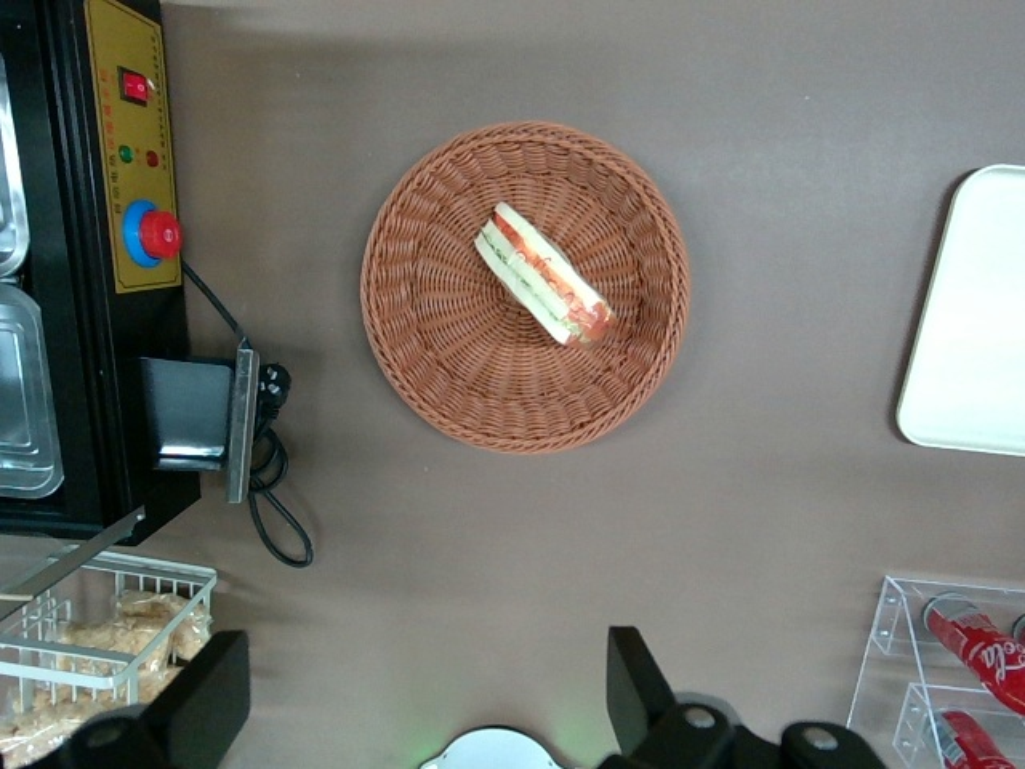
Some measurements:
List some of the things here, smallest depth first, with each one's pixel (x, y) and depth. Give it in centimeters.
1. black machine: [90, 237]; 49.0 cm
2. packaged bread: [532, 268]; 51.4 cm
3. red emergency stop button: [160, 237]; 53.9 cm
4. white wire basket: [36, 667]; 54.6 cm
5. clear plastic container: [31, 465]; 56.1 cm
6. red soda can: [996, 659]; 57.5 cm
7. white tray: [964, 383]; 60.5 cm
8. round wicker basket: [442, 330]; 60.8 cm
9. packaged bread: [127, 635]; 64.4 cm
10. packaged bread: [151, 684]; 66.6 cm
11. packaged bread: [192, 633]; 67.6 cm
12. clear plastic container: [907, 676]; 68.9 cm

